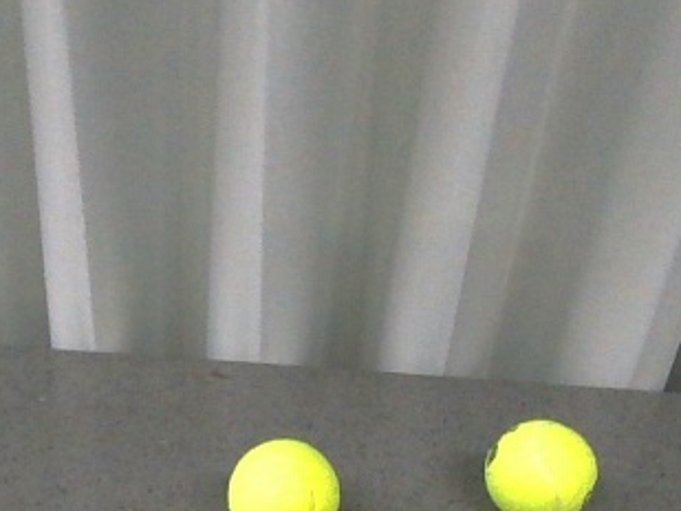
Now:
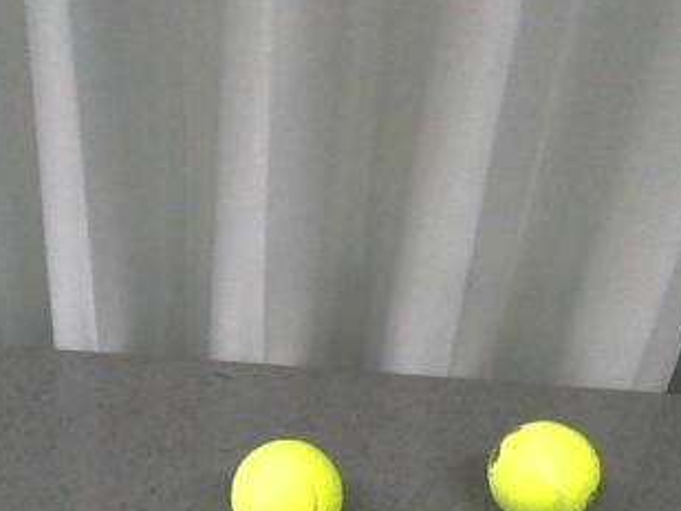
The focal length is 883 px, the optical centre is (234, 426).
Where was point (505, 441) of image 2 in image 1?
[502, 440]
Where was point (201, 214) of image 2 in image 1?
[198, 214]
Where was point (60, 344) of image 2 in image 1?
[57, 344]
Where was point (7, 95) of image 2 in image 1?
[3, 95]
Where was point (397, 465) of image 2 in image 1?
[395, 464]
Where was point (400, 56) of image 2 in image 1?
[396, 54]
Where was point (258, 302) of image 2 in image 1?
[255, 302]
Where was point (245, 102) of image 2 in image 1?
[241, 101]
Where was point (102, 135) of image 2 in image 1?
[98, 135]
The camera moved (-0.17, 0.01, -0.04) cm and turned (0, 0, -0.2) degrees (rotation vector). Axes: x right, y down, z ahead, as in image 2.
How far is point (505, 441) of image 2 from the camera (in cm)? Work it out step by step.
In image 1: (502, 440)
Lens distortion: small
Without the rotation = (502, 440) rotated by (0, 0, 0.2) degrees = (502, 441)
Disparity in x = 502 - 505 = -3 px, too small to triangulate
Depth ≈ 56.9 cm
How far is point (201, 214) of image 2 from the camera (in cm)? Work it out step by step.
In image 1: (198, 214)
Lens distortion: small
Without the rotation = (198, 214) rotated by (0, 0, 0.2) degrees = (199, 214)
Disparity in x = 199 - 201 = -2 px, too small to triangulate
Depth ≈ 69.0 cm
